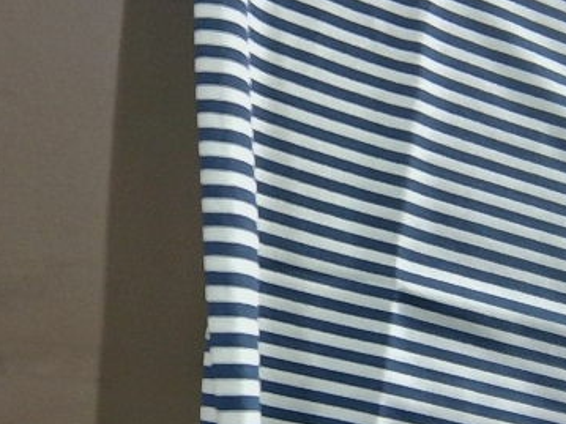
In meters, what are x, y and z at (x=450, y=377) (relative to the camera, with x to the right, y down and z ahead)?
(0.048, 0.048, 0.220)

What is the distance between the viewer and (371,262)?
210 millimetres

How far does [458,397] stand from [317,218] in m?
0.069

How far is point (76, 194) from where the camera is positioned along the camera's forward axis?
18.0cm

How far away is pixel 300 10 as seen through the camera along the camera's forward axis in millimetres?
203

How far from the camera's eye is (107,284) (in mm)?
182

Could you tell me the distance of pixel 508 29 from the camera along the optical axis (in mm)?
232

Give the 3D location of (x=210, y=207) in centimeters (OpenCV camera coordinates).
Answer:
(-1.7, -0.1, 16.8)

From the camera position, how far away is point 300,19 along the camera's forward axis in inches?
8.00

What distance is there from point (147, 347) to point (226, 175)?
0.167ft

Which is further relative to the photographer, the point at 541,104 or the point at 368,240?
the point at 541,104

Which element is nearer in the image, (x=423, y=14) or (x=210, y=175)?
(x=210, y=175)

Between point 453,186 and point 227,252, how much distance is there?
8.5 cm

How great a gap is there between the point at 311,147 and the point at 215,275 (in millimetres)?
54

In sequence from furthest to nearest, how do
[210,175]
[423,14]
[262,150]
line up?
[423,14] → [262,150] → [210,175]

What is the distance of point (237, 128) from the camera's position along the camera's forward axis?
0.170m

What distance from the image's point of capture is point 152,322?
18.5cm

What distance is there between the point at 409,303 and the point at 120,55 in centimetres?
10.6

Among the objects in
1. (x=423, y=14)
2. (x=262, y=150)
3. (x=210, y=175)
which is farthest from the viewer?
(x=423, y=14)

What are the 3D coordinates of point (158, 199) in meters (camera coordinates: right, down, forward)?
(-0.032, -0.003, 0.187)

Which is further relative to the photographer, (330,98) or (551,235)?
(551,235)

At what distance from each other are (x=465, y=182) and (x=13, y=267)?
5.17 inches

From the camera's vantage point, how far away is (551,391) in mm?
235
